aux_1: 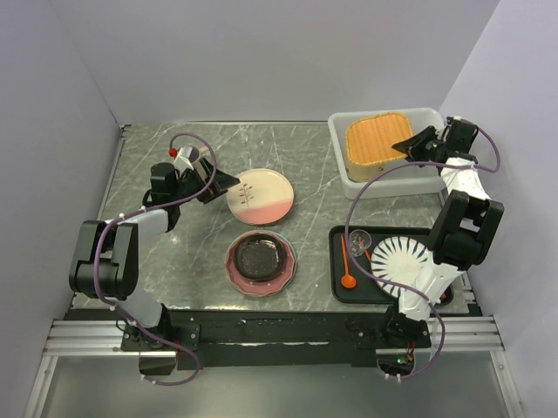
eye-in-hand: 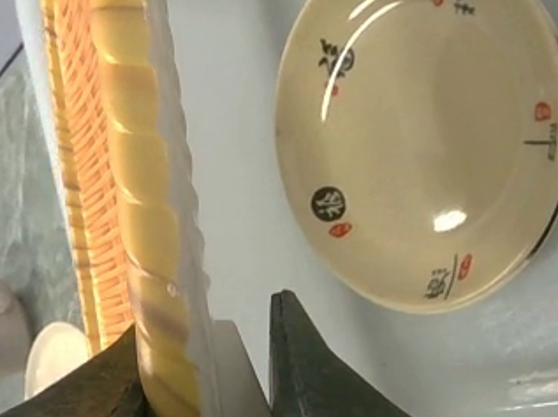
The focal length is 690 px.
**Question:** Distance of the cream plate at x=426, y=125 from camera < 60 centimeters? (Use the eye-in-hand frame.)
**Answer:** yep

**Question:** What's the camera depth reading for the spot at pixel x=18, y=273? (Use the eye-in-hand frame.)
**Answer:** Looks like 72.8 centimeters.

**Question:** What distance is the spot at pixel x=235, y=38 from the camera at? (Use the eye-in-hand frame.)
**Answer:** It's roughly 36.8 centimeters from the lens.

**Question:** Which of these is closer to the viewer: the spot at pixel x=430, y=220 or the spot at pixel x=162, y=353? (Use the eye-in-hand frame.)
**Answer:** The spot at pixel x=162, y=353 is nearer.

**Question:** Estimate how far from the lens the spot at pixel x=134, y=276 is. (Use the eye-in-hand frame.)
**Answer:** Somewhere near 8.9 centimeters.

